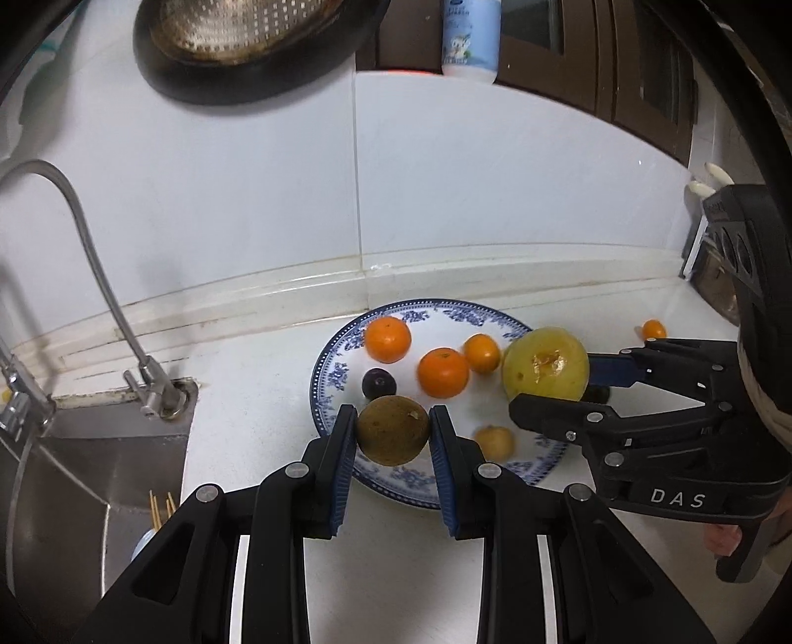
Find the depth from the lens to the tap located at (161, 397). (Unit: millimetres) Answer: 216 mm
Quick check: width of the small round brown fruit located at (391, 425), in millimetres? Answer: 26 mm
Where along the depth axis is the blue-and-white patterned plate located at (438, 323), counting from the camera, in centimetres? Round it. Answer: 31 cm
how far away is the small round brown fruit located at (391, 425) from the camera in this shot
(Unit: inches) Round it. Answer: 4 in
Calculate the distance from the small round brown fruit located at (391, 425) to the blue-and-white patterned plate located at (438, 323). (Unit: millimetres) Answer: 216 mm
